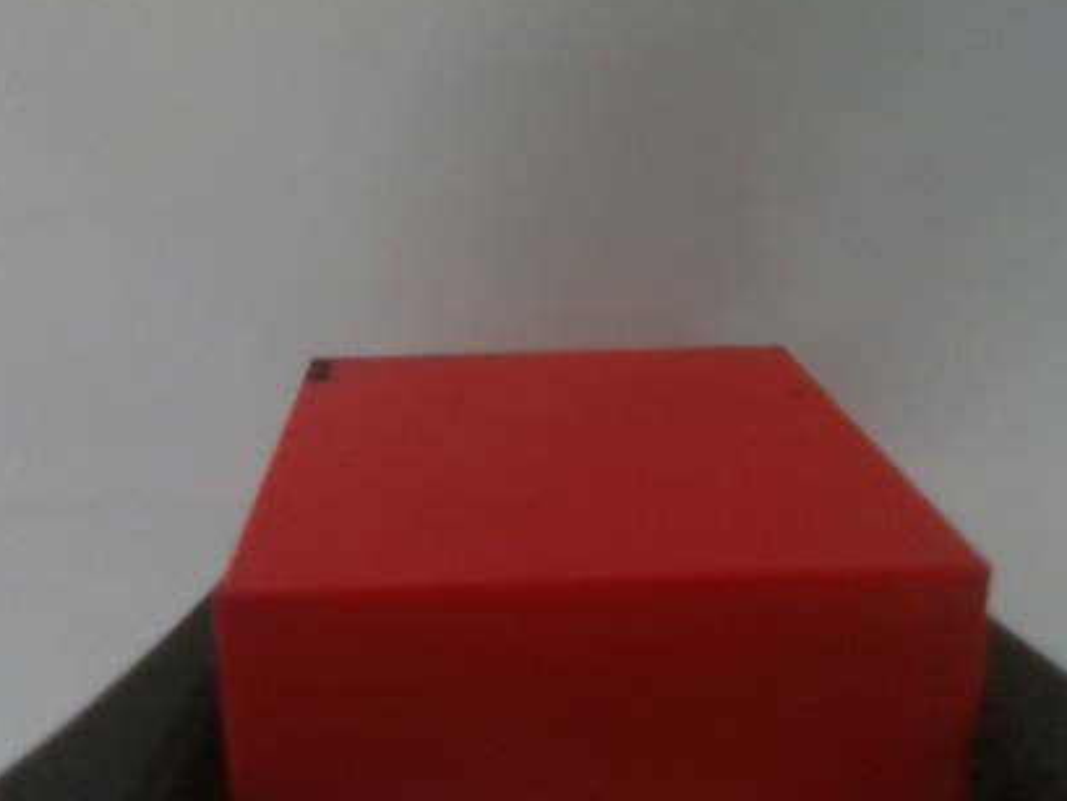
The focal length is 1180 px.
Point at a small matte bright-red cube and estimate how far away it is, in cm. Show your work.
Pixel: (606, 588)
Opposite edges: (228, 575), (987, 575)
Size in pixels = 987 − 228 = 759 px
Real size ≈ 5.3 cm
Depth = focal length × real size / size in pixels = 1180 × 5.3 / 759 = 8.2 cm
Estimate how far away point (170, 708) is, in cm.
8.6
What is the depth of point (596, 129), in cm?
14.9
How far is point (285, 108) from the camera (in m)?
0.15
